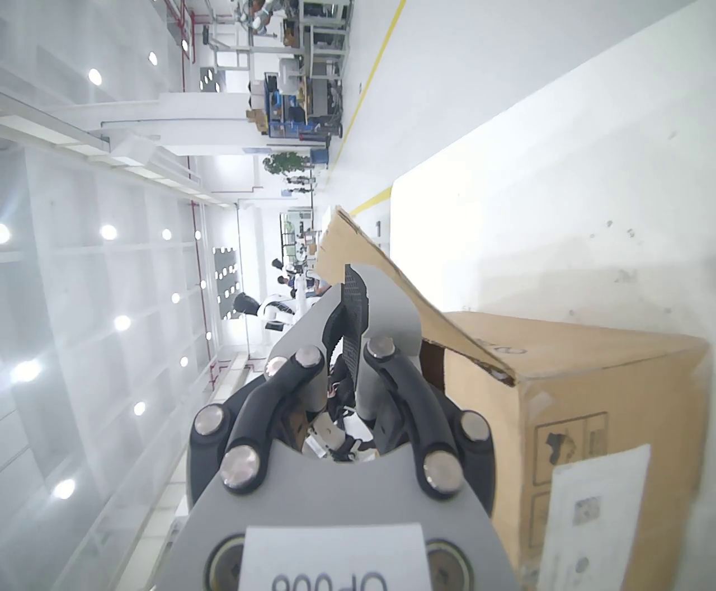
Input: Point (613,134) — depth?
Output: The camera is 8.6 in from point (613,134).
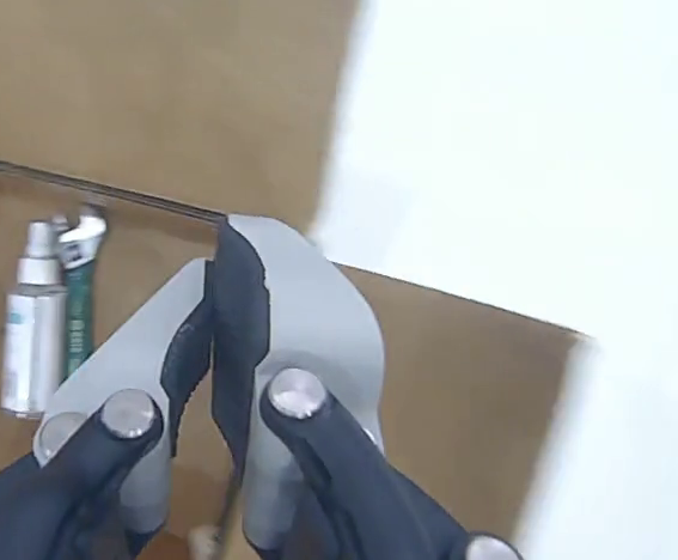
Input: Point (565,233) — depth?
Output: The camera is 16.8 in from point (565,233).
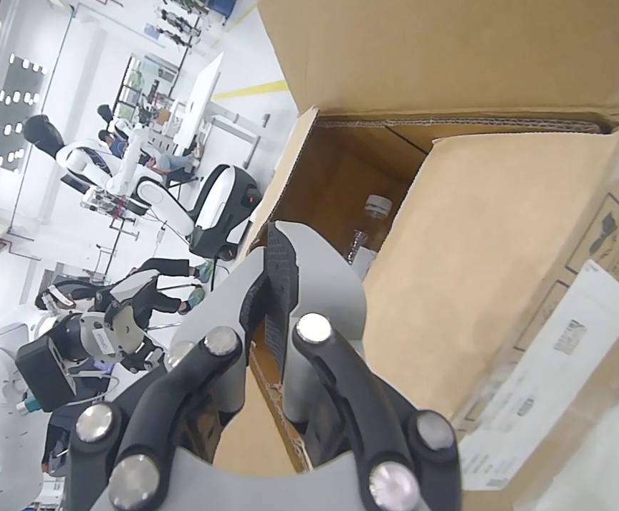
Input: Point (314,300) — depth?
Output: The camera is 3.7 in from point (314,300).
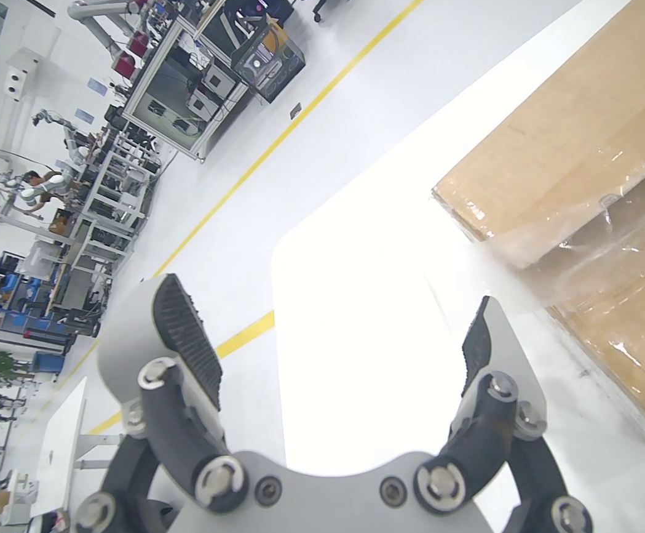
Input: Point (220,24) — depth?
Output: The camera is 101.5 in from point (220,24).
